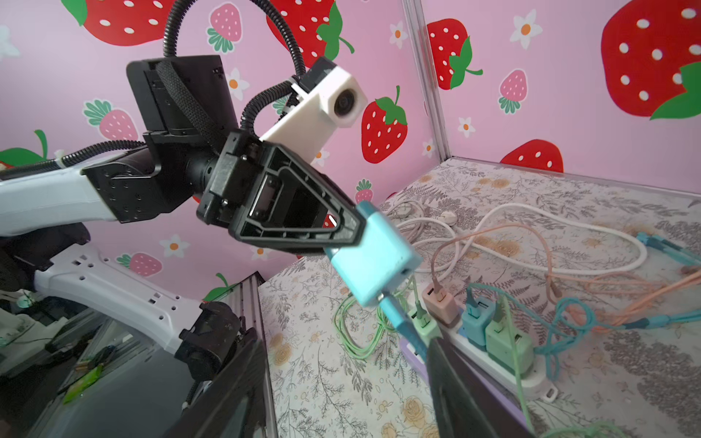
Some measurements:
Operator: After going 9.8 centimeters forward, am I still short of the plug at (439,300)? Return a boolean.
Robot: true
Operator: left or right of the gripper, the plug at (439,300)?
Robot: right
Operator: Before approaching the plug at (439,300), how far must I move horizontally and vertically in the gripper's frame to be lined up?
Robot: right by 12.8 centimeters and down by 15.8 centimeters
